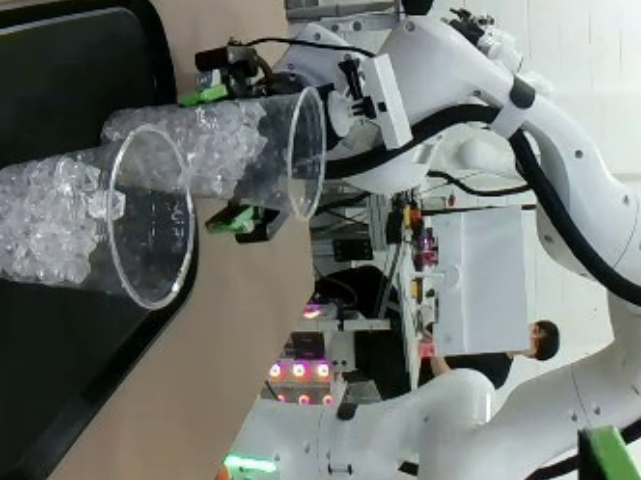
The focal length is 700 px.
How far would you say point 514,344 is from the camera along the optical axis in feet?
8.482

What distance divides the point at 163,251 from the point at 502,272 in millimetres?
2412

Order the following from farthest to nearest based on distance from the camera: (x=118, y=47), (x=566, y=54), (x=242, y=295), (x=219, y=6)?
1. (x=566, y=54)
2. (x=242, y=295)
3. (x=219, y=6)
4. (x=118, y=47)

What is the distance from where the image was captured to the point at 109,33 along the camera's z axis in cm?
48.9

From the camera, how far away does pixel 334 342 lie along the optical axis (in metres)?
2.976

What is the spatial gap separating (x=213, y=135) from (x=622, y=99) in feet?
12.392

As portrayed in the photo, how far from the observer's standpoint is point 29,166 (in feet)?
1.142

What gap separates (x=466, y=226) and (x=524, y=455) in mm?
1975

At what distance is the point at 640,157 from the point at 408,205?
182.0cm

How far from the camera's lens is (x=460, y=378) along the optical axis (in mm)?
968

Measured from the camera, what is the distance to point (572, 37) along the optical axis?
3.617 meters

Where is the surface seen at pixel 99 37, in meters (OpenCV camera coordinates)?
(-0.162, -0.148, 0.476)

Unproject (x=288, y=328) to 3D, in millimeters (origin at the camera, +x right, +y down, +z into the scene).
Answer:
(-44, 119, 933)

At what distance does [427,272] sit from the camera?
9.187 ft

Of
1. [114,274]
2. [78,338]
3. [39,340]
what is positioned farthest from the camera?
[78,338]

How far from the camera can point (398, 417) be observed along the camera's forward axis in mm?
937

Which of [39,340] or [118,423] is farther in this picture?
[118,423]

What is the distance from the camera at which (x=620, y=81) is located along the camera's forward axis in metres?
3.642

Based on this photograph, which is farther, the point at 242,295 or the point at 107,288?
the point at 242,295

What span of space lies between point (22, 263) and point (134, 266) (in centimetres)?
6.2

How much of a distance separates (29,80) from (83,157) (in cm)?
10.2

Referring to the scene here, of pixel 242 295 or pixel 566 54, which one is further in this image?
pixel 566 54

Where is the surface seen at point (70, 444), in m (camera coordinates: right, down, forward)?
(-0.162, 0.128, 0.414)
